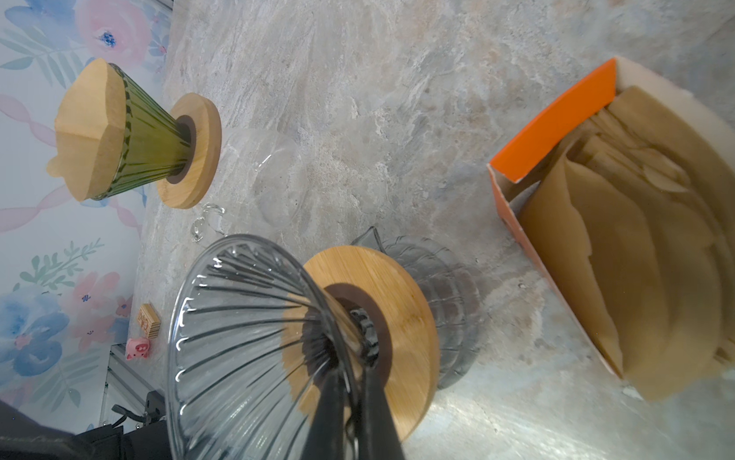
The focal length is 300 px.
Input: is the point at (523, 275) closer than 9.8 cm to the camera
Output: no
Input: Work out how far the point at (15, 353) is from the camera's viewpoint.
Output: 48.6 cm
Input: how much deeper in the frame is the point at (158, 72) than the point at (545, 171)
Output: 51.6 cm
Input: Depth to the point at (197, 47), please.
Output: 52.4 cm
